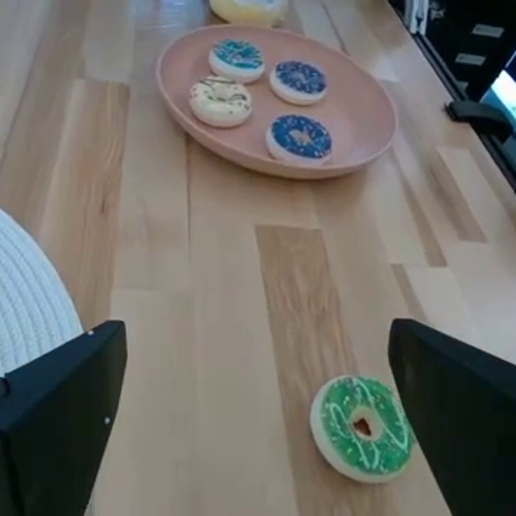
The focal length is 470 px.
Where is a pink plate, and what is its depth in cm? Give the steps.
Position in the image: (354, 109)
Opposite edges: (158, 63), (391, 141)
Apparent span = √((391 - 158)² + (141 - 63)²) = 246 px
Real span ≈ 18.8 cm
Depth = focal length × real span / apparent span = 470 × 18.8 / 246 = 35.9 cm
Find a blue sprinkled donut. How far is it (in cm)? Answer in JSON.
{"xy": [297, 134], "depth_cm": 33.7}
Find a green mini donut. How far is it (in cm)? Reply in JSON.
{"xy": [354, 400], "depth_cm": 21.7}
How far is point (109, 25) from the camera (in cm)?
42.9
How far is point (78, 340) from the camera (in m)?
0.093
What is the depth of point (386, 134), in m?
0.356
